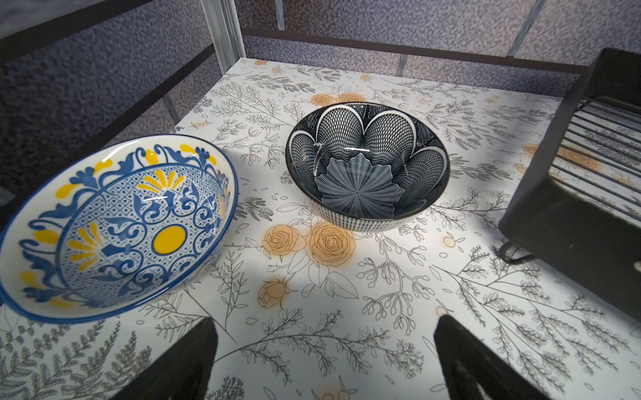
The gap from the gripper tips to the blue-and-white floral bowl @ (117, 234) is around 0.17 metres.
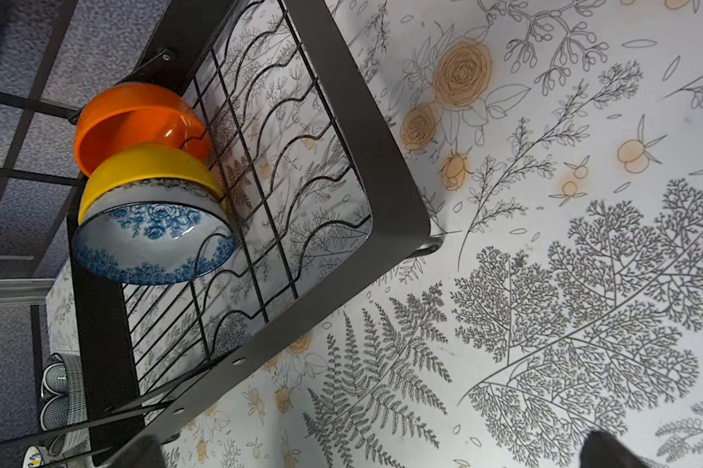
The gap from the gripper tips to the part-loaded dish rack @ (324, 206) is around 0.24 metres.
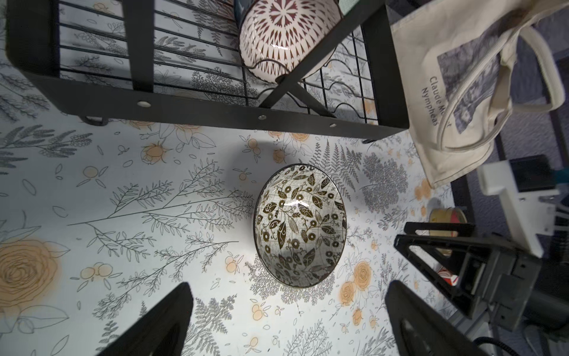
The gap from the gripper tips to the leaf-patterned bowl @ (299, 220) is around 0.16 metres.
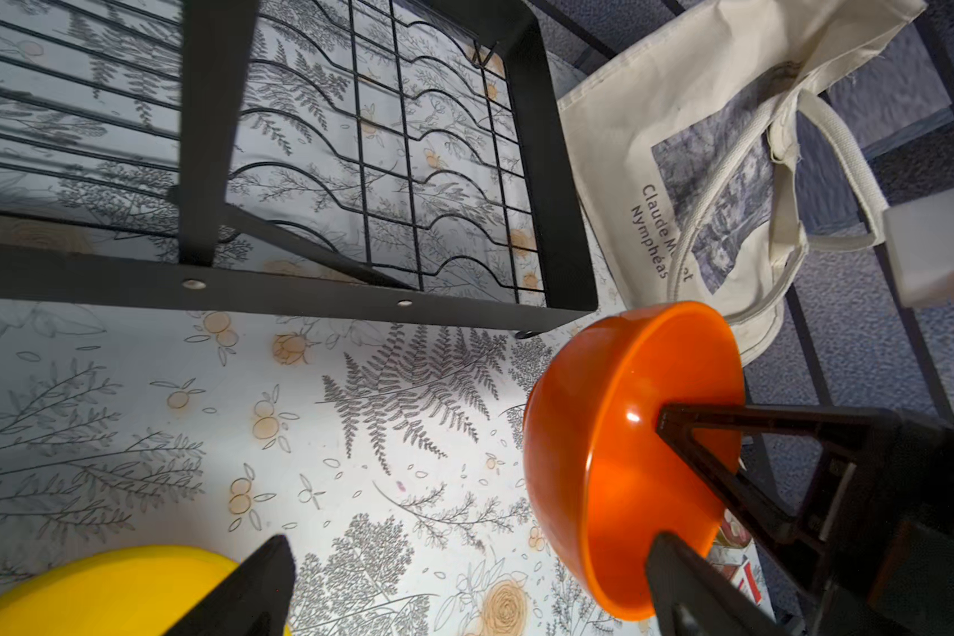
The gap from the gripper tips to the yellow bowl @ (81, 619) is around 0.13 metres.
